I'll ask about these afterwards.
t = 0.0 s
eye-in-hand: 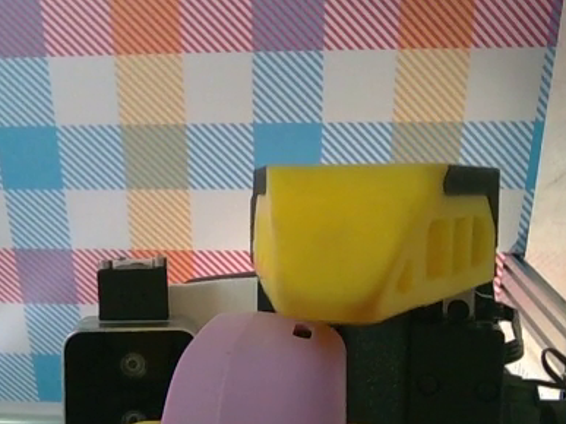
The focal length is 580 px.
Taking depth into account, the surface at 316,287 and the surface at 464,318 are 94 millimeters apart.
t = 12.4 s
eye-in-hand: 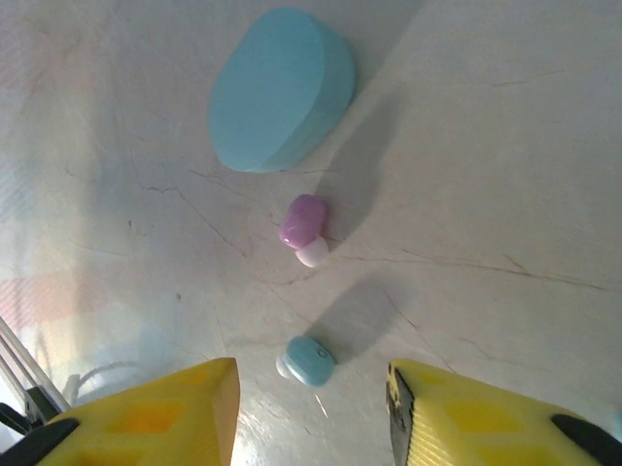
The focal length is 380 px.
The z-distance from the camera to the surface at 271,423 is 182 millimeters.
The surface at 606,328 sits 99 millimeters from the camera.
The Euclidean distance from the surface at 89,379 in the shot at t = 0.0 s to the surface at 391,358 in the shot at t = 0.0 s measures 90 millimeters.
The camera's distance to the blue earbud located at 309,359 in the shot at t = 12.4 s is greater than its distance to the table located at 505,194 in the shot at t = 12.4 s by 38 millimeters.
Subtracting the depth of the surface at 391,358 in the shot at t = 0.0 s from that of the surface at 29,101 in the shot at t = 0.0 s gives 570 millimeters.
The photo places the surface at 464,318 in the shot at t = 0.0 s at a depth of 176 millimeters.
